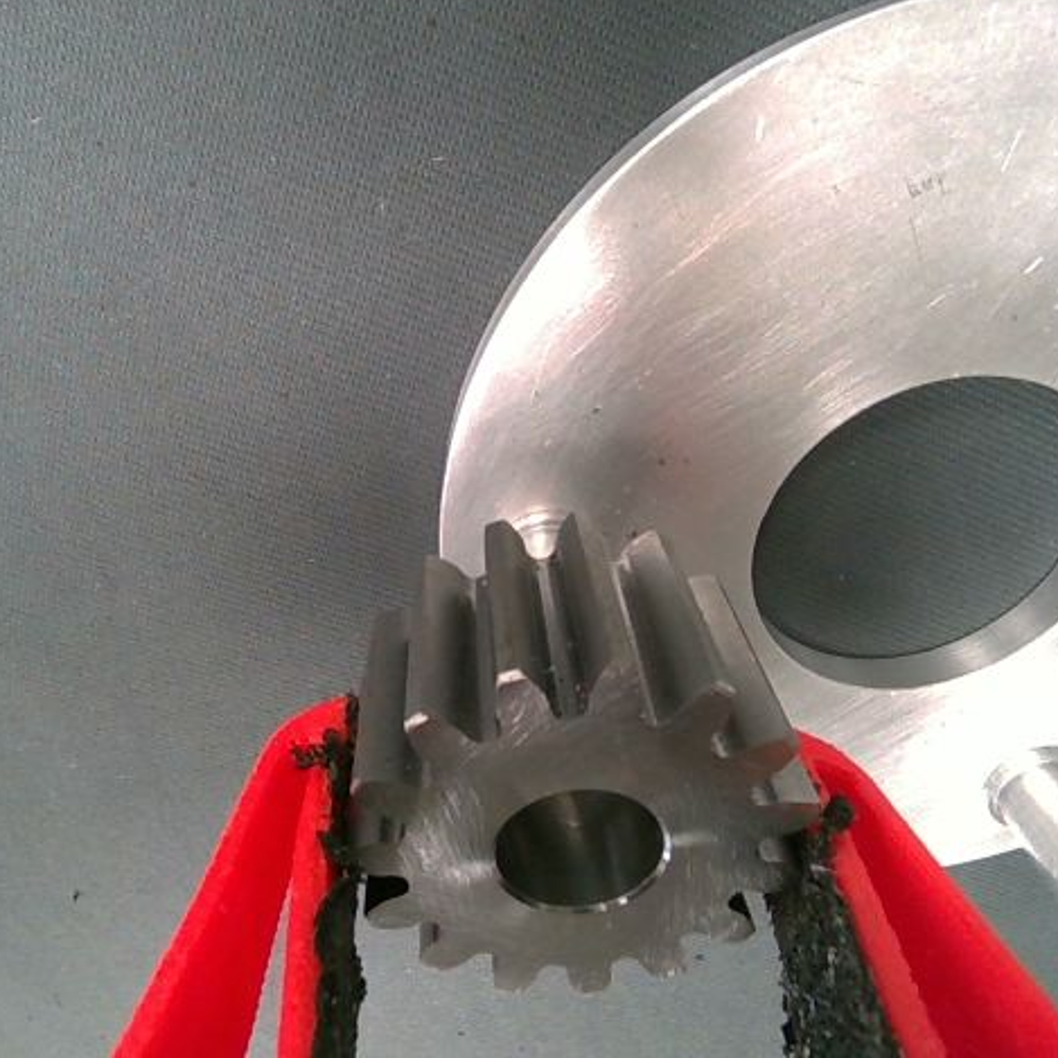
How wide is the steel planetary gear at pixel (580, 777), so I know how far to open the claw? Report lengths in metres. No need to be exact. 0.04 m.
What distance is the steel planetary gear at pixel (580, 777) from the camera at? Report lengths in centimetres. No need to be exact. 7 cm.
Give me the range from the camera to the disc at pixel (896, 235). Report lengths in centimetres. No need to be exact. 10 cm.
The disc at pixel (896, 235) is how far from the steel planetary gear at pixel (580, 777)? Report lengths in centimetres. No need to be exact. 7 cm.
